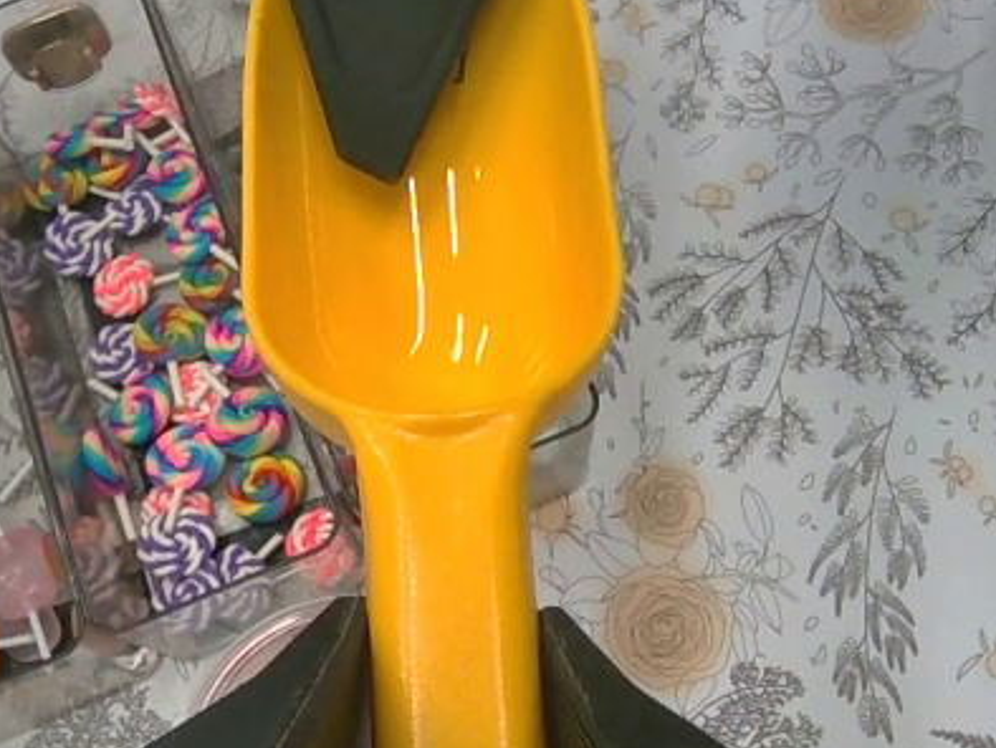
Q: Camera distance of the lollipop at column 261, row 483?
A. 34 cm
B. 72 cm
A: A. 34 cm
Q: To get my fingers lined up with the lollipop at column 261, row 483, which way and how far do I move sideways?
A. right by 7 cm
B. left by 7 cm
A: B. left by 7 cm
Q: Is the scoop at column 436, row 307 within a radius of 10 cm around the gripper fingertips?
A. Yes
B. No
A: A. Yes
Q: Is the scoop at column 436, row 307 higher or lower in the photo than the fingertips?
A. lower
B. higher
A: B. higher
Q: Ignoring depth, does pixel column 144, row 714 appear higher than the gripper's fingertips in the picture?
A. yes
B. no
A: B. no
